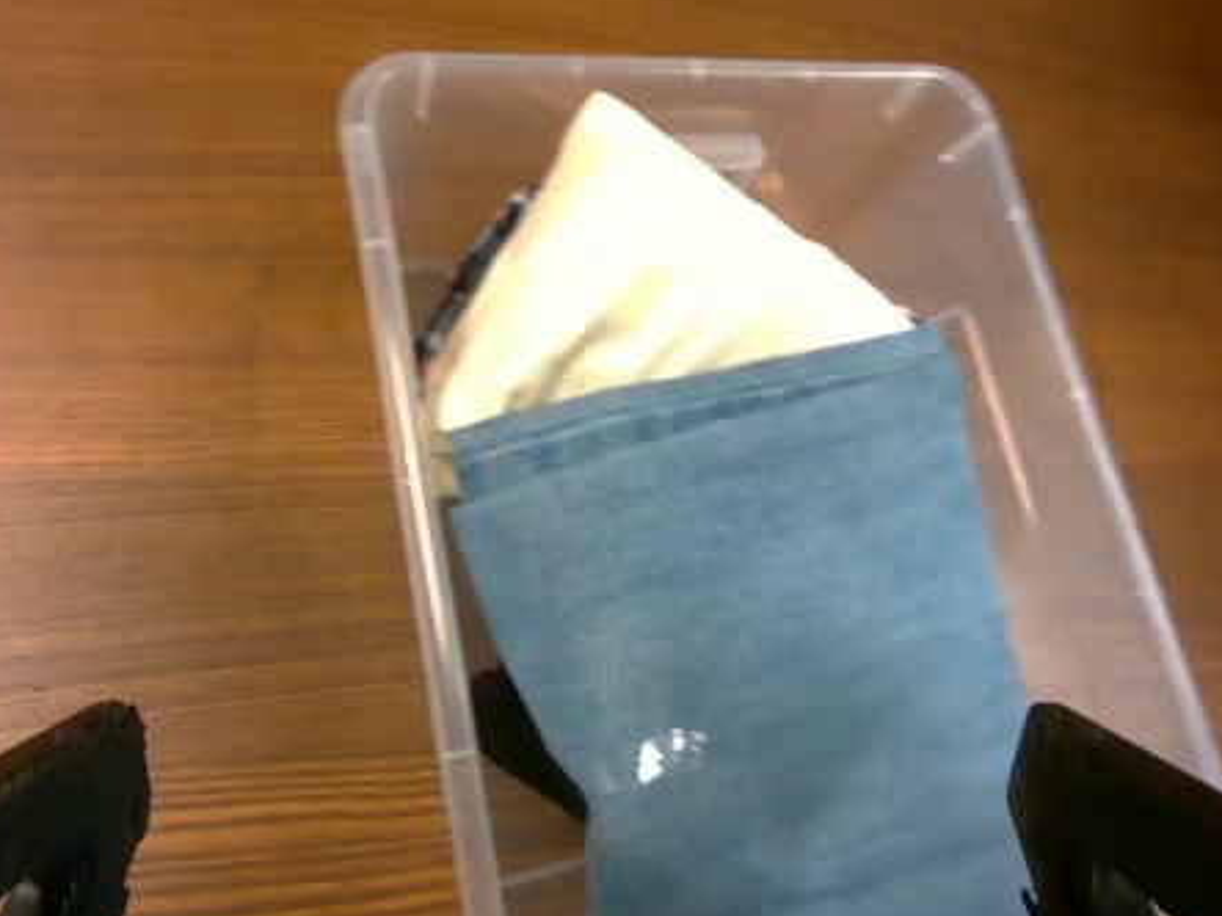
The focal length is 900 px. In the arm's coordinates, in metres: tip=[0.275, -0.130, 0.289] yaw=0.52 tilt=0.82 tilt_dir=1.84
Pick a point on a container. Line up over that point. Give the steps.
Container: at (641, 70)
Where the gripper would land: (391, 738)
Offset right in the picture: about 0.065 m
Offset up in the picture: about 0.242 m
Picture right, in the arm's axes = (cos(yaw), sin(yaw)) = (cos(0.52), sin(0.52)) = (0.868, 0.497)
Picture up, in the arm's axes = (-sin(yaw), cos(yaw)) = (-0.497, 0.868)
Move = offset right * picture right + offset up * picture up = 0.065 * (0.868, 0.497) + 0.242 * (-0.497, 0.868) = (-0.064, 0.242) m
New position = tip + move = (0.275, -0.130) + (-0.064, 0.242) = (0.211, 0.112) m
Distance to move = sqrt((-0.064)^2 + 0.242^2) = 0.250 m
Lined up to begin with (within 0.02 m)? 0.250 >= 0.02, so no
